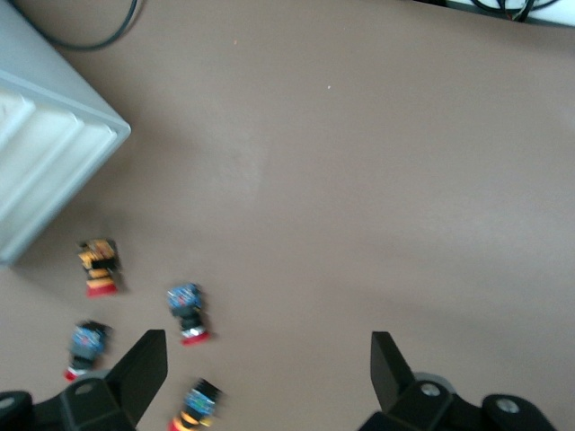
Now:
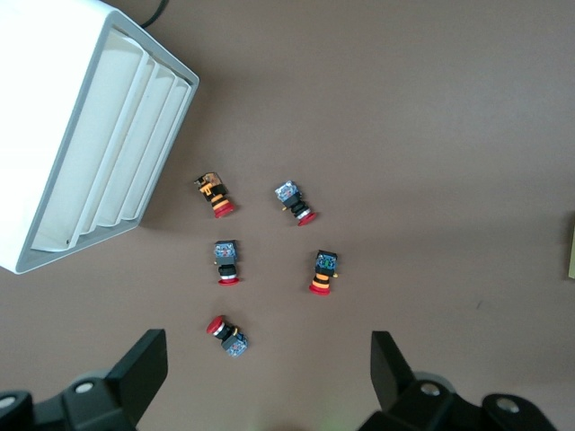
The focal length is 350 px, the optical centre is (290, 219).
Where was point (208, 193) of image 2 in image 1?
[88, 265]
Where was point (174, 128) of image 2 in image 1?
[82, 174]
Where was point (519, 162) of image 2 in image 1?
[490, 367]
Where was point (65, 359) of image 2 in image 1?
out of view
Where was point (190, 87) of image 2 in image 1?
[114, 134]
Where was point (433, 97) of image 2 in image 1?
[403, 246]
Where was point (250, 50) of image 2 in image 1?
[201, 115]
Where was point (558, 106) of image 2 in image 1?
[562, 315]
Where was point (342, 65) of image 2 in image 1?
[303, 168]
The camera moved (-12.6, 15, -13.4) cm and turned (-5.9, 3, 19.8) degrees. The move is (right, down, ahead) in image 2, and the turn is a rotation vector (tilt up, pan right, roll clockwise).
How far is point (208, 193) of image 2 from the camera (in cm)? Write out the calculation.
Same point in image 1: (88, 265)
Lens distortion: small
With the camera's turn undone = (88, 265) rotated by (5.9, -3, -19.8) degrees = (89, 300)
Parallax in x = 89 - 208 = -119 px
Pixels from centre = 89 - 290 = -201 px
Depth = (focal length * move right - pixels from centre * move ahead) / parallax = (350 * (-12.6) - (-201) * (-13.4)) / (-119) = (-4410 - 2693.4) / (-119) = -7103.4 / (-119) = 59.7 cm
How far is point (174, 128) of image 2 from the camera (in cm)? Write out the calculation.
Same point in image 1: (82, 174)
Lens distortion: small
With the camera's turn undone = (82, 174) rotated by (5.9, -3, -19.8) degrees = (45, 215)
Parallax in x = 45 - 174 = -129 px
Pixels from centre = 45 - 290 = -245 px
Depth = (focal length * move right - pixels from centre * move ahead) / parallax = (350 * (-12.6) - (-245) * (-13.4)) / (-129) = (-4410 - 3283) / (-129) = -7693 / (-129) = 59.6 cm
